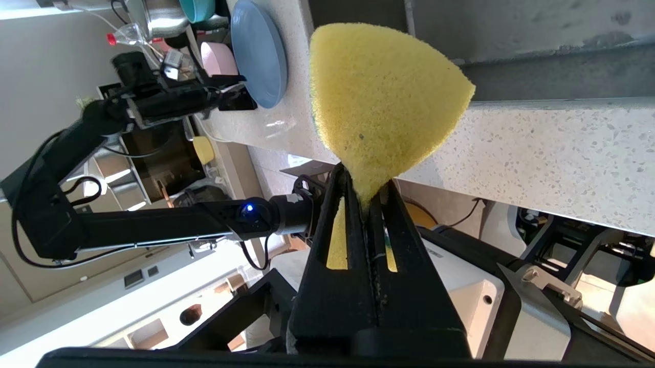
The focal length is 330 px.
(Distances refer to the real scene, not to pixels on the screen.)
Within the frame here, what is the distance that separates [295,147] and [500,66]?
40.6cm

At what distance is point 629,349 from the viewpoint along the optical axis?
0.310 metres

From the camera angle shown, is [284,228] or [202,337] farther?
[284,228]

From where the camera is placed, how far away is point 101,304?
3034 mm

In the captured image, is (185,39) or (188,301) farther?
(188,301)

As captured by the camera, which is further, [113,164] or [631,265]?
[113,164]

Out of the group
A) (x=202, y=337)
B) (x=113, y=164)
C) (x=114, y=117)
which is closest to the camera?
(x=202, y=337)

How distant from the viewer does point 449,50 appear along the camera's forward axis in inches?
21.85

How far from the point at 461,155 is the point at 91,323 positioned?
372.8cm

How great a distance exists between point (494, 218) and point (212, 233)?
93.1 centimetres

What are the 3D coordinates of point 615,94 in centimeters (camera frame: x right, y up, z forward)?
(22.3, 7.0, 25.2)

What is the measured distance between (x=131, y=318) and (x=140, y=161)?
2571 mm

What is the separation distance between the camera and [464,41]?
1.724 feet

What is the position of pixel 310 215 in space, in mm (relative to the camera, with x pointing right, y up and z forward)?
(-39, -66, 707)

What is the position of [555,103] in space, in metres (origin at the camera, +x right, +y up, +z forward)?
(0.189, 0.068, 0.272)

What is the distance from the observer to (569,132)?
0.264m

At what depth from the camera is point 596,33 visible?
382 mm

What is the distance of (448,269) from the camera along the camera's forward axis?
0.430 meters

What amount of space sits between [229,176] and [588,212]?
125.0 cm

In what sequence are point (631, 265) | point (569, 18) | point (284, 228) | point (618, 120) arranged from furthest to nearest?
point (631, 265), point (284, 228), point (569, 18), point (618, 120)

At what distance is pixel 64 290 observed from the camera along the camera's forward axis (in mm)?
3174

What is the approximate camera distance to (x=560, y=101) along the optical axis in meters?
0.271

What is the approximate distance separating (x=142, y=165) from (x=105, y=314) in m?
2.493
